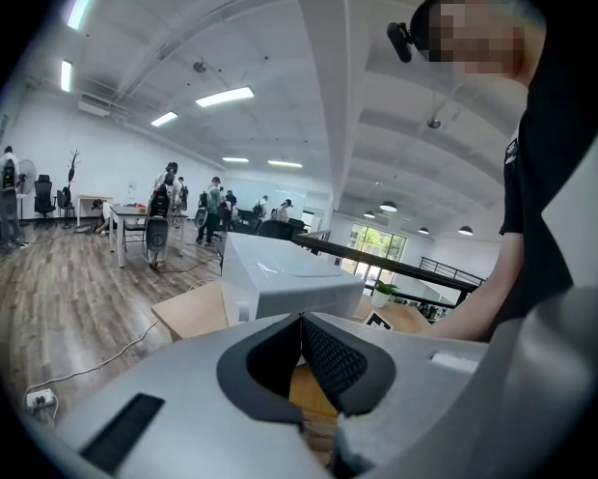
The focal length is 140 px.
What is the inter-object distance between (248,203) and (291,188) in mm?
1816

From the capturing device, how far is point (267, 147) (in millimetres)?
4832

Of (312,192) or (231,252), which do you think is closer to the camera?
(231,252)

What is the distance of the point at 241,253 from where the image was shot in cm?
36.6

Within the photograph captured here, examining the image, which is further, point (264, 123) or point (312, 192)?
point (312, 192)

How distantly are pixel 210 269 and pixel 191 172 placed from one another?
425.6 centimetres

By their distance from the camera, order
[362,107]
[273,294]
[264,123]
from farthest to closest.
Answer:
[264,123] > [362,107] > [273,294]

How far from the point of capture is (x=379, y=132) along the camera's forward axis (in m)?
2.645

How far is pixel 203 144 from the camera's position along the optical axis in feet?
14.052

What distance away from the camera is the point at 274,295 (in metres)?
0.223

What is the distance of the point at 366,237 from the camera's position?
5.737 m

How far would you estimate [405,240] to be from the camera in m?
5.249

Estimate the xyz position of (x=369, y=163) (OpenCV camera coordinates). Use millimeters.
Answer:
(2200, -2368, 3983)

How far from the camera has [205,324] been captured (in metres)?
0.386

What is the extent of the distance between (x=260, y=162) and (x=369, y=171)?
4187 mm

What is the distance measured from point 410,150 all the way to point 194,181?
268.01 inches

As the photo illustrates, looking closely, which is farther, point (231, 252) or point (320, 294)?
point (231, 252)

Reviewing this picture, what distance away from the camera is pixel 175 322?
0.337m

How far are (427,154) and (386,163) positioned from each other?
1.244 m

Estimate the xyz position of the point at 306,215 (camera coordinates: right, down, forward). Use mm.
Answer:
(292, -965, 5890)

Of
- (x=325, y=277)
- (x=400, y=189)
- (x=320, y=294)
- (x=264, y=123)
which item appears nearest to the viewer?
(x=320, y=294)

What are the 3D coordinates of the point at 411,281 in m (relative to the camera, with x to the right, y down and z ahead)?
(4.762, 1.796, 5.168)

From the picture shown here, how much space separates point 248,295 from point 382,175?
214.48 inches
